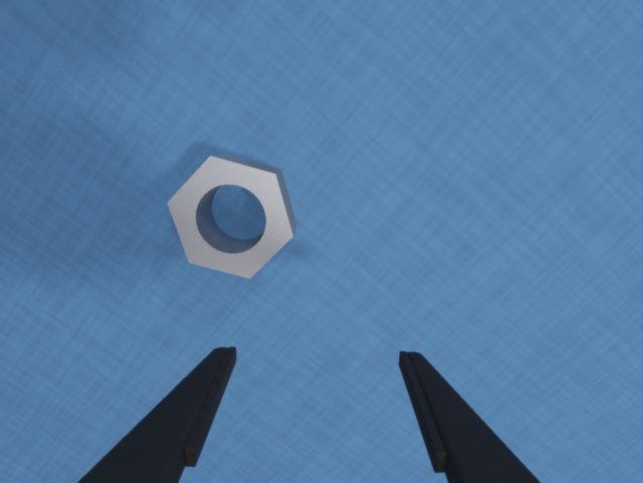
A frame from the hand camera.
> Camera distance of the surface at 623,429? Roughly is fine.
18 cm
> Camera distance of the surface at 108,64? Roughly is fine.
14 cm
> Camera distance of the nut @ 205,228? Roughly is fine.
14 cm
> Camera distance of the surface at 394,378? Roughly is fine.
17 cm
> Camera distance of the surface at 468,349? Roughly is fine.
17 cm
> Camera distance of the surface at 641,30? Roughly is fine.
14 cm
